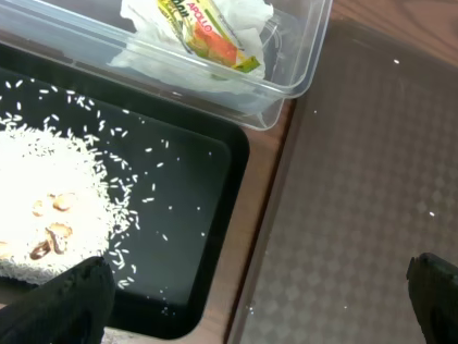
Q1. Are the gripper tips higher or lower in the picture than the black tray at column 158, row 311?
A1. higher

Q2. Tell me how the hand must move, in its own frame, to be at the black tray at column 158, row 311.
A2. left 88 millimeters, down 193 millimeters, forward 144 millimeters

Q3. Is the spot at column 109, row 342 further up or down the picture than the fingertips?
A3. down

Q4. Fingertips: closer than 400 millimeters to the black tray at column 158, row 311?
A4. yes

